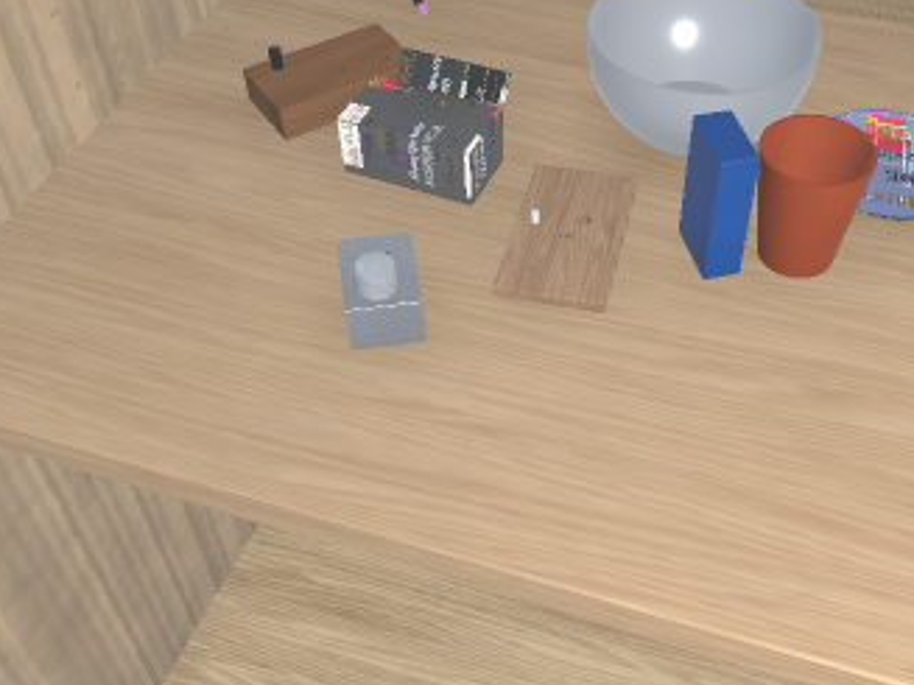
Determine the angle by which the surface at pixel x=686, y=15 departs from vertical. about 19°
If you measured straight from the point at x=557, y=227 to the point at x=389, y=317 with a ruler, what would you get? about 15.7cm
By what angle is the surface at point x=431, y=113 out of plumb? about 90°
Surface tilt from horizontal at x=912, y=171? about 0°
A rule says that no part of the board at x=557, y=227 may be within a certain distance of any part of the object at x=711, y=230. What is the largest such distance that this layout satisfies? about 3.9cm
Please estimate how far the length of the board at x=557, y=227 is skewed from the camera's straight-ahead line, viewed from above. about 18°
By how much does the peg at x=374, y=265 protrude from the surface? about 2.0cm
